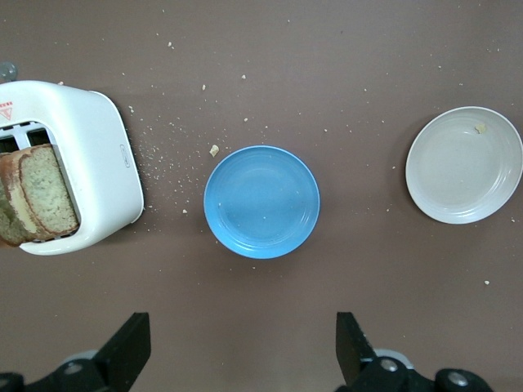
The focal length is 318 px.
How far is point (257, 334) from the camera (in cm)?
61.4
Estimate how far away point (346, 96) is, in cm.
52.7
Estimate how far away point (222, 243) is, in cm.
55.1
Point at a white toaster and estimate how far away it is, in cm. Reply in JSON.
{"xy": [90, 155], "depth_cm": 41.3}
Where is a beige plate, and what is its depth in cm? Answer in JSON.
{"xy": [464, 164], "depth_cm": 53.5}
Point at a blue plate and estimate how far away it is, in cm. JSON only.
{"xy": [261, 201], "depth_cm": 55.7}
